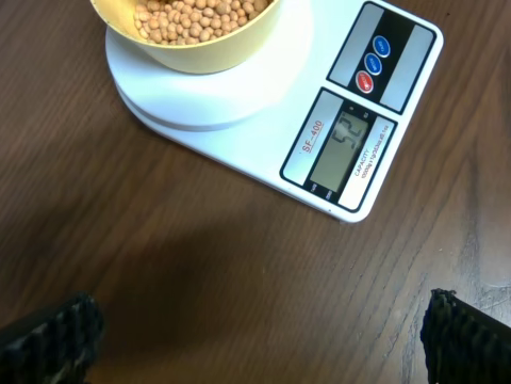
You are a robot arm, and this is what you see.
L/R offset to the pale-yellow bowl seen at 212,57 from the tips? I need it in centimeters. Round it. 3 cm left, approximately.
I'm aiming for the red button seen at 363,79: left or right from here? Right!
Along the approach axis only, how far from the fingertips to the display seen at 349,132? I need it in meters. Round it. 0.15 m more.
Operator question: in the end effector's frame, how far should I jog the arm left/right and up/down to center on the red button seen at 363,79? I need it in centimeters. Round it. To center the red button seen at 363,79 on the tool axis, the gripper moves 7 cm right and 4 cm up.
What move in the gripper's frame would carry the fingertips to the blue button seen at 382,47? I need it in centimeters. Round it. Move the gripper 8 cm right, 6 cm up and 18 cm forward.
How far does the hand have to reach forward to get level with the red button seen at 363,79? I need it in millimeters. I'd say 170 mm.
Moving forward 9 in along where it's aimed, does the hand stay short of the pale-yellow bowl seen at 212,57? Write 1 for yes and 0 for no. 0
